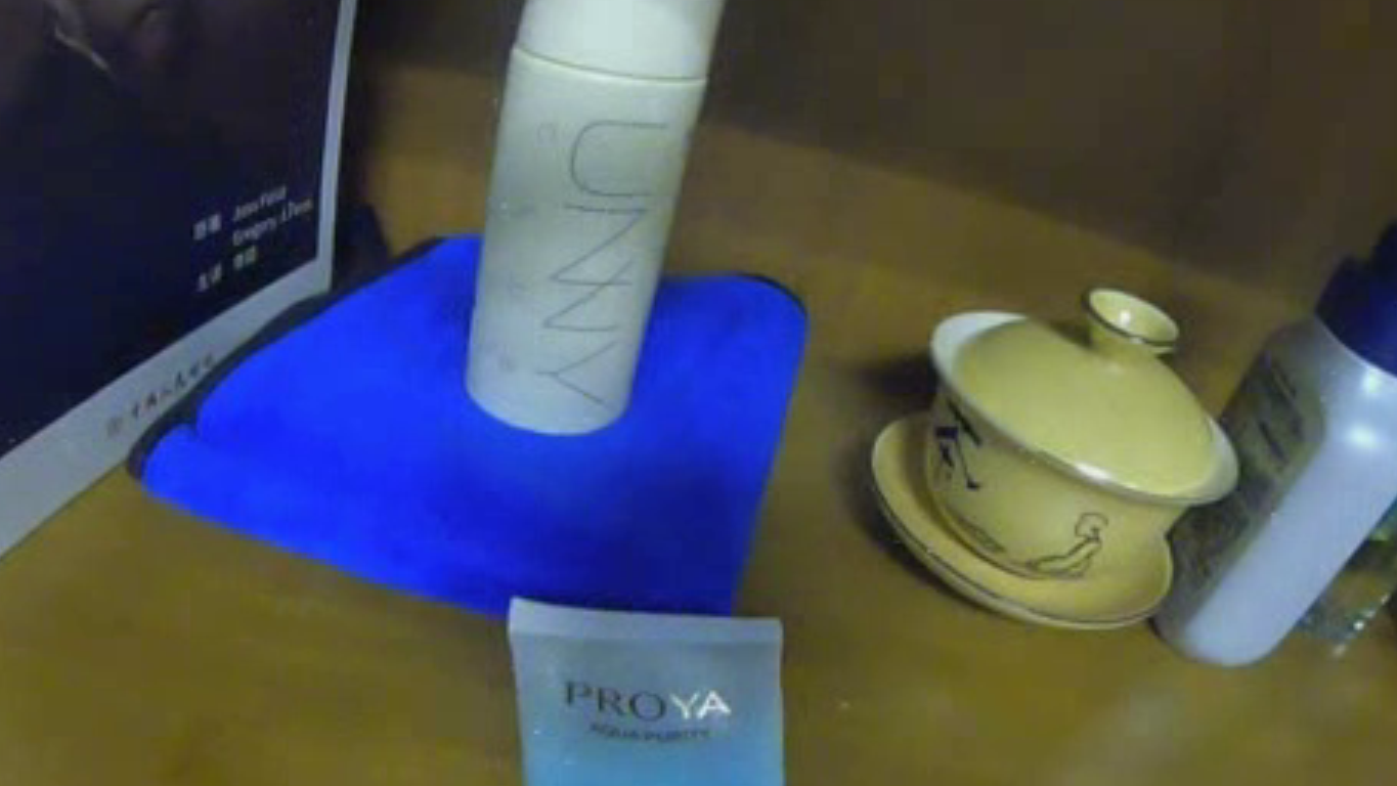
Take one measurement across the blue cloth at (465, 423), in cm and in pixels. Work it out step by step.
Actual size ≈ 13.3 cm
Opposite edges: (208, 388), (768, 465)
Size in pixels = sqrt((768 - 208)^2 + (465 - 388)^2) = 565 px
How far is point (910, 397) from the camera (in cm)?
30.3
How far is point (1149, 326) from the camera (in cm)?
20.8
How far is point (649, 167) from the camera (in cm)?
19.6
